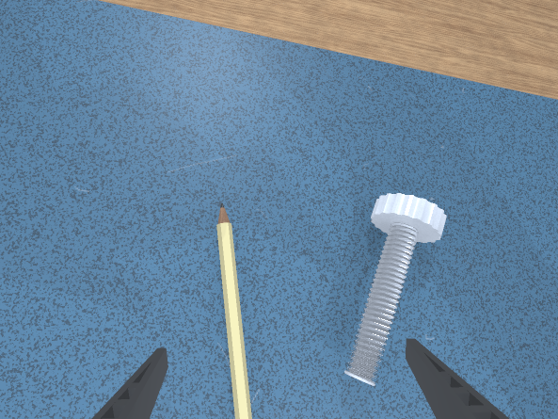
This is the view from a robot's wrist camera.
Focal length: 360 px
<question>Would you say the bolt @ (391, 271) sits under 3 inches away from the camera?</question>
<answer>Nope.</answer>
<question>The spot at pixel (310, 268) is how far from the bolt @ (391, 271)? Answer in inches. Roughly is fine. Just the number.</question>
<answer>2</answer>
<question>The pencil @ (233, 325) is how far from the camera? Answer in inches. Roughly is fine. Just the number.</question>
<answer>7</answer>
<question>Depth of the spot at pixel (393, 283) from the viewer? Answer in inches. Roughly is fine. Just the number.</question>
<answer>7</answer>
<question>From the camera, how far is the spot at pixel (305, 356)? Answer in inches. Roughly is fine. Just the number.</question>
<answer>8</answer>
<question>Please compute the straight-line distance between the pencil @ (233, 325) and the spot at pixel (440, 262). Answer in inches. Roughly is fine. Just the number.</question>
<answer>5</answer>
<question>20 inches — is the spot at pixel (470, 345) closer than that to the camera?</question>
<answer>Yep.</answer>
